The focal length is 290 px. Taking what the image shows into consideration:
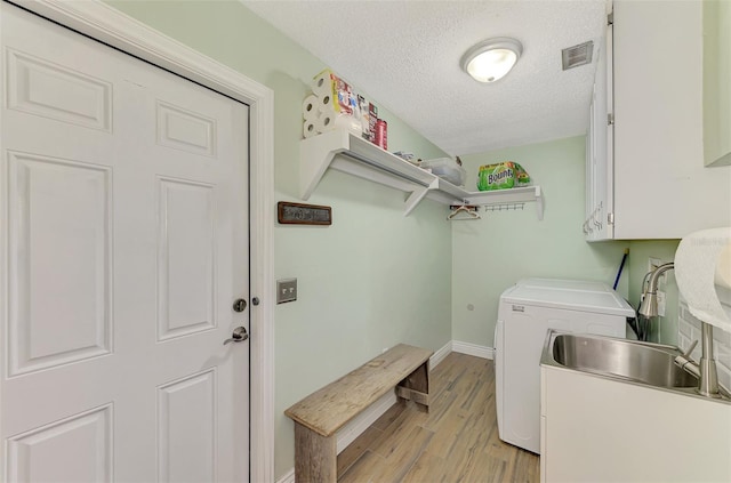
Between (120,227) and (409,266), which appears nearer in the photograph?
(120,227)

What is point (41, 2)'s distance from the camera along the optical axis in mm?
822

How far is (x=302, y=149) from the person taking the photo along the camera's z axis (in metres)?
1.57

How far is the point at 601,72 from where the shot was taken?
1.39 metres

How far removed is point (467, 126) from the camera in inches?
105

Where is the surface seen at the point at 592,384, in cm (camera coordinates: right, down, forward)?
(82, 52, 104)

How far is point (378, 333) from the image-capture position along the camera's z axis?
88.2 inches

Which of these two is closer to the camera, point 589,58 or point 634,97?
point 634,97

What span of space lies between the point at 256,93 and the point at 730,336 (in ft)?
6.41

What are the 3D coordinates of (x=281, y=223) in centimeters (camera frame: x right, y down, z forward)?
(-43, -9, 147)

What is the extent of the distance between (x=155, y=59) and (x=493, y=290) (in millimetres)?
3444

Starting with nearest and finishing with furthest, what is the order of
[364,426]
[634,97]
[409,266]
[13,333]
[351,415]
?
[13,333] < [634,97] < [351,415] < [364,426] < [409,266]

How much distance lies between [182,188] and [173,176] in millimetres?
57

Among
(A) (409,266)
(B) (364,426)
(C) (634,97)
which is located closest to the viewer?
(C) (634,97)

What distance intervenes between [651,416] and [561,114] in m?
2.31

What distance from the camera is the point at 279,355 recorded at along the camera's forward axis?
148cm

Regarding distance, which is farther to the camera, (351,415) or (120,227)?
(351,415)

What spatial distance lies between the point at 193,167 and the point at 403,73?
4.55ft

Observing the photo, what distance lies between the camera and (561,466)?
3.59 ft

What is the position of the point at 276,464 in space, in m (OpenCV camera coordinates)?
(-0.45, 1.14, 1.46)

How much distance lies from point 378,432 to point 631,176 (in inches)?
82.8

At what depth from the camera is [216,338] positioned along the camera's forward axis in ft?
4.25

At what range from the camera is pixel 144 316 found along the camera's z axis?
3.54 ft
